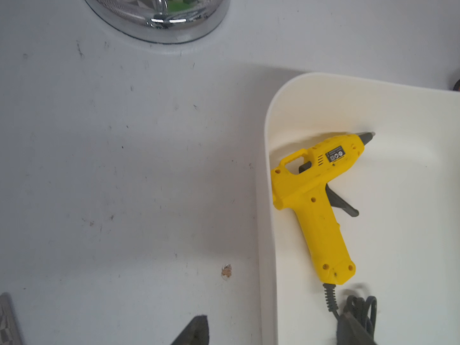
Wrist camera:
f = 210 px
Query: How close are the fingertips to the yellow glue gun located at (x=302, y=192), distance-wise? A rough figure will do.
Result: Approx. 12 centimeters.
